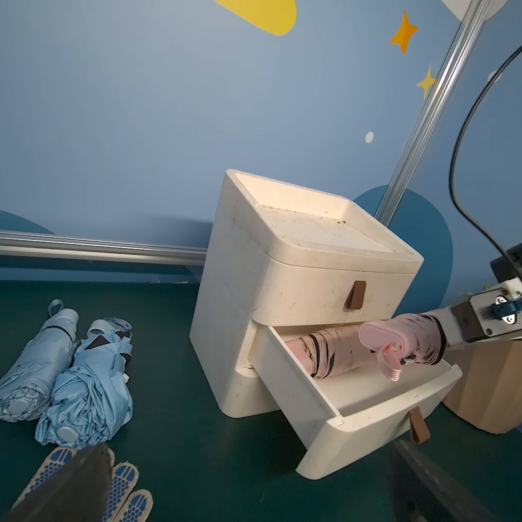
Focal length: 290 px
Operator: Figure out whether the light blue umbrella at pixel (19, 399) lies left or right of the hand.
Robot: left
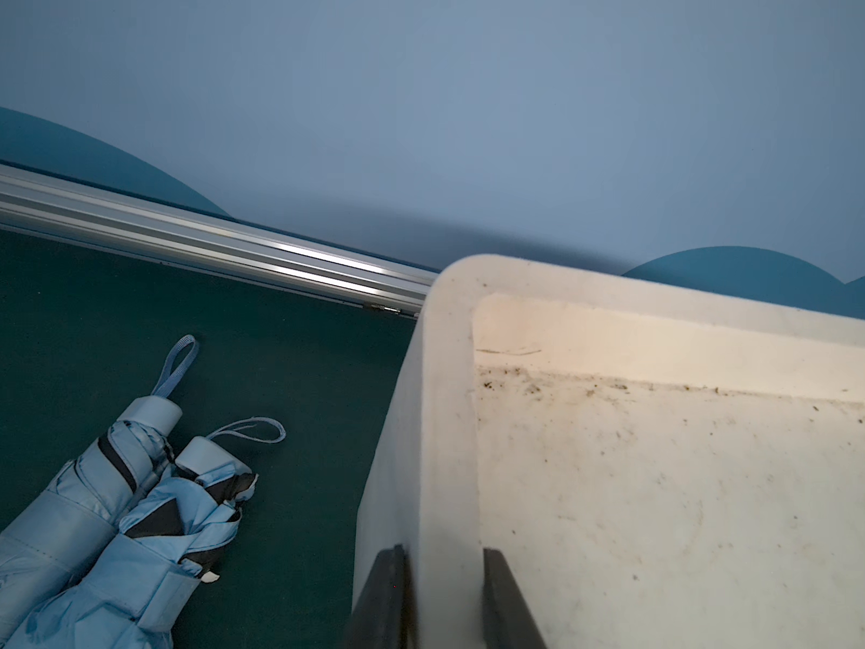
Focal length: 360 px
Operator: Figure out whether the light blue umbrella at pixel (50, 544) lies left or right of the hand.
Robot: left
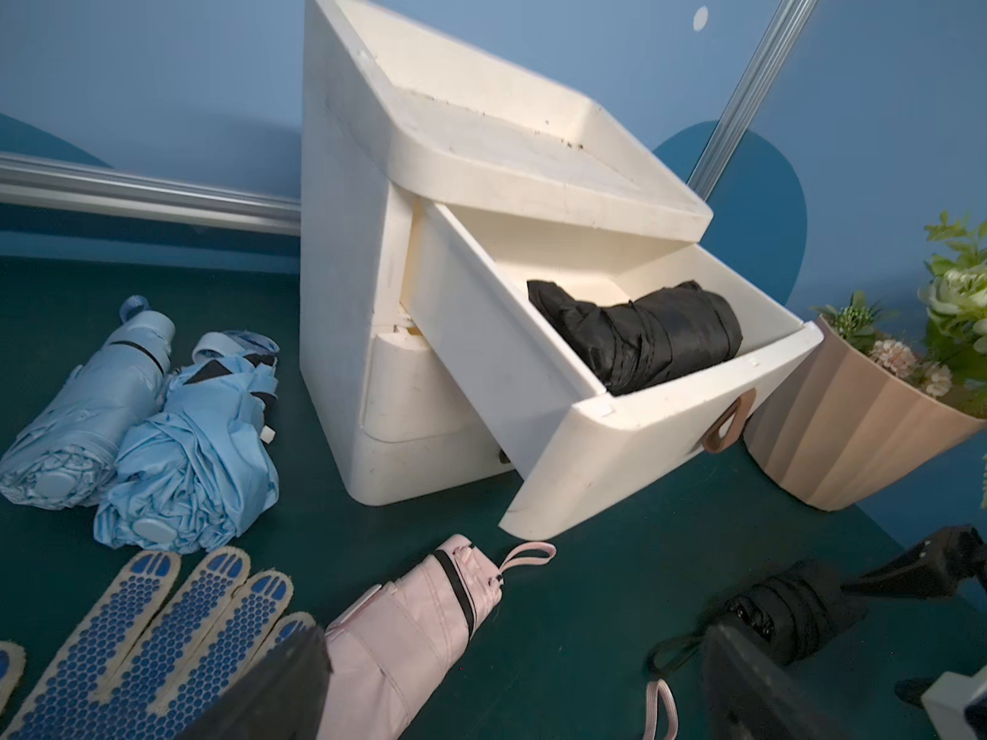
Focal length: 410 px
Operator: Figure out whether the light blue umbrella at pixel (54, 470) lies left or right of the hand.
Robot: left
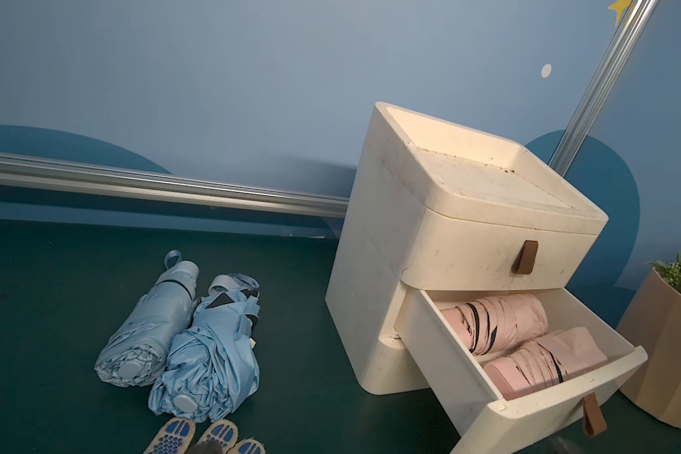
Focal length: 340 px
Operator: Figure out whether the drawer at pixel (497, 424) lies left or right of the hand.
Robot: right
